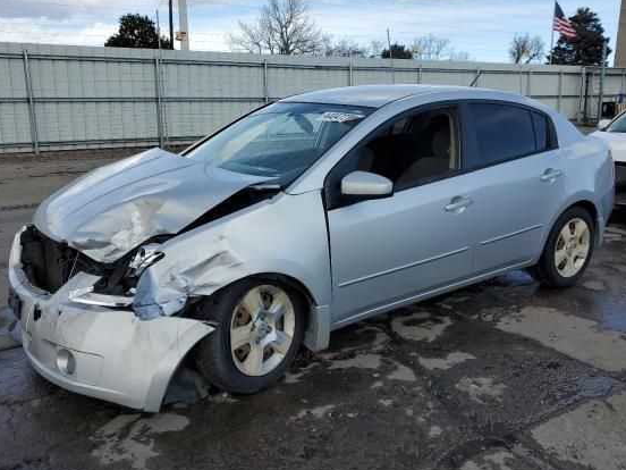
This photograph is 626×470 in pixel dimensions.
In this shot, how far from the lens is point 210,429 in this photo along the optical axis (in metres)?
2.97

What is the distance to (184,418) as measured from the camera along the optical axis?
10.1 ft

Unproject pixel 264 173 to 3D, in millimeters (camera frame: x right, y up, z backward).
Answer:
(-295, 378, -3699)

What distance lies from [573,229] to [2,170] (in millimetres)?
12654

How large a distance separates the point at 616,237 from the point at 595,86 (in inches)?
935

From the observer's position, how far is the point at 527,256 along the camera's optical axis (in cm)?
467

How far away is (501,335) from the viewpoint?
4.17 metres

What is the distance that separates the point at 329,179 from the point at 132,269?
121 centimetres

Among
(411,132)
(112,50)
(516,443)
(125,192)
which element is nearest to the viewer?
(516,443)

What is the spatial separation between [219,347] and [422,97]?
219cm

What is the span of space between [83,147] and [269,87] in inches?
245

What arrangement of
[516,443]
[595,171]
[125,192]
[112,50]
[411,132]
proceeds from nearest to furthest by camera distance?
[516,443] < [125,192] < [411,132] < [595,171] < [112,50]

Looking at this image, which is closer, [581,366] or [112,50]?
[581,366]

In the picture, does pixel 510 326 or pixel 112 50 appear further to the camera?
pixel 112 50

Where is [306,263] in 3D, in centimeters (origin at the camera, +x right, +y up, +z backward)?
(-3, -16, -328)

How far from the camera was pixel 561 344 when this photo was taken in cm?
402

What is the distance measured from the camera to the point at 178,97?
18526 mm

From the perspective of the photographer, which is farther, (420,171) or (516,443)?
(420,171)

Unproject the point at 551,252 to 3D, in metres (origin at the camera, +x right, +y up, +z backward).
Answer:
(1.90, -0.14, -4.86)

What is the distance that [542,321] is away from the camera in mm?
4424

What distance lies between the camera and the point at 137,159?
13.5 feet

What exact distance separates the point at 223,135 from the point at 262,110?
0.39 meters

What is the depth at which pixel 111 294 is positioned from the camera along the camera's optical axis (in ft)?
9.46
